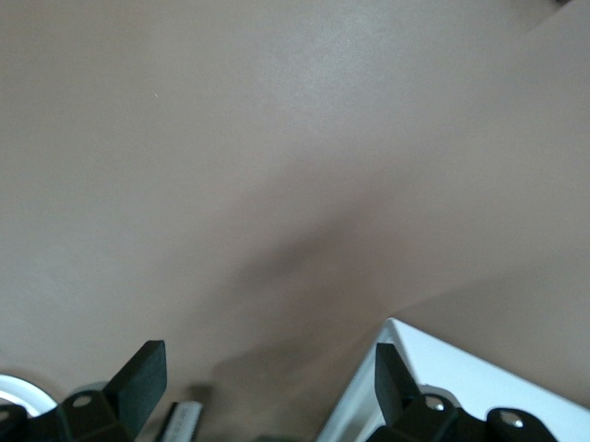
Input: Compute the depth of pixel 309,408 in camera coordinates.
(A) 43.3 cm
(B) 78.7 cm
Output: A
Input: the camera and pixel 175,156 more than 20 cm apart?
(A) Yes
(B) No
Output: A
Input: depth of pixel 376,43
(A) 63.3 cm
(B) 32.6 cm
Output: B
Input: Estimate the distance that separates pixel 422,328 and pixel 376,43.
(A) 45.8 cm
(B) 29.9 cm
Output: B
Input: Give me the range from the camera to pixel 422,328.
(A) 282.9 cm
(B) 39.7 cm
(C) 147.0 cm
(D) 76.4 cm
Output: B
